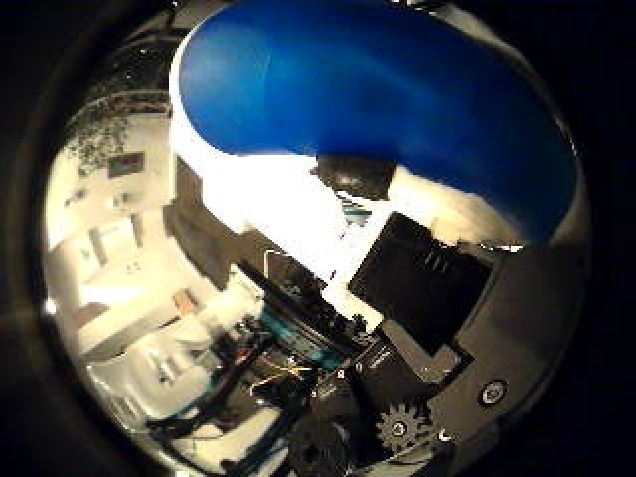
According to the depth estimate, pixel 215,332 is 273 millimetres from the camera.
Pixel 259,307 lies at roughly 393 millimetres from the camera.
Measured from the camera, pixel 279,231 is 382 millimetres away.
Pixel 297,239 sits 365 millimetres from the camera.
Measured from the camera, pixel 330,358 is 364 millimetres away.
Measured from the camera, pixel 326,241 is 330 millimetres away.
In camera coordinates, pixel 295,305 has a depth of 388 millimetres.
